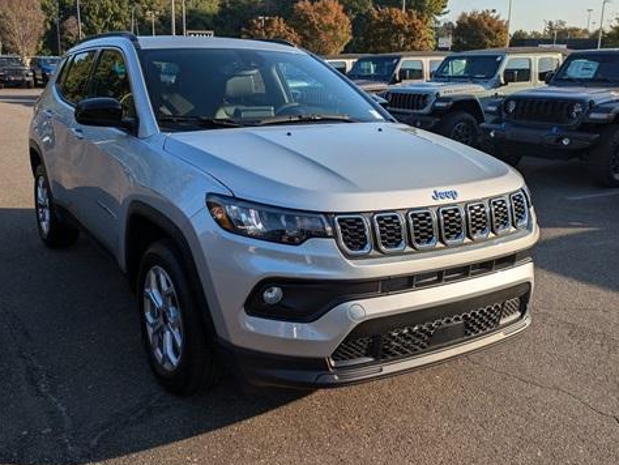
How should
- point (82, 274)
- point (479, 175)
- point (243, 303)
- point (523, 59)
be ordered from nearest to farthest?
point (243, 303) < point (479, 175) < point (82, 274) < point (523, 59)

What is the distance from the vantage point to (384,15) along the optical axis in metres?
47.8

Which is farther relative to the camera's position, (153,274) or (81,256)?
(81,256)

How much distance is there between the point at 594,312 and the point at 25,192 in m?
6.88

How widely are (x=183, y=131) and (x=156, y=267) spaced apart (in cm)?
75

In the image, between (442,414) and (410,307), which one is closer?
(410,307)

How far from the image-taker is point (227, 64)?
4.06 m

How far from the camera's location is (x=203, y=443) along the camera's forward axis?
3.00 m

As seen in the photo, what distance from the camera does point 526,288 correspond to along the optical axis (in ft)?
10.7

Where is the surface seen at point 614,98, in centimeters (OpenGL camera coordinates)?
(431, 190, -919)

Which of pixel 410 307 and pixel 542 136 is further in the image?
pixel 542 136

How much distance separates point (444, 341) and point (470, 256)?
402 mm

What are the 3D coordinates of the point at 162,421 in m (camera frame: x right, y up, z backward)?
(-0.73, -0.93, -3.15)

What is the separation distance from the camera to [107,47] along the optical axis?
4431 millimetres

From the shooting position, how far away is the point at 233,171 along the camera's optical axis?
2.85 metres

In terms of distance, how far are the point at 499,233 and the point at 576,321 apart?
181cm

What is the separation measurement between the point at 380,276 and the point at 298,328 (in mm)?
402

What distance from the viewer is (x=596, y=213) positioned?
7.70 metres

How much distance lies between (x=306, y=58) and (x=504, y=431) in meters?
2.86

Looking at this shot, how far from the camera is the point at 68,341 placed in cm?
399

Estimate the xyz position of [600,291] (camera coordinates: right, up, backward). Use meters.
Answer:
(2.26, -0.46, -5.11)

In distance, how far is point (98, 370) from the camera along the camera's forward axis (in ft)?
11.9

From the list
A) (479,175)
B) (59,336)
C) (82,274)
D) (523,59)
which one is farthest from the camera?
(523,59)
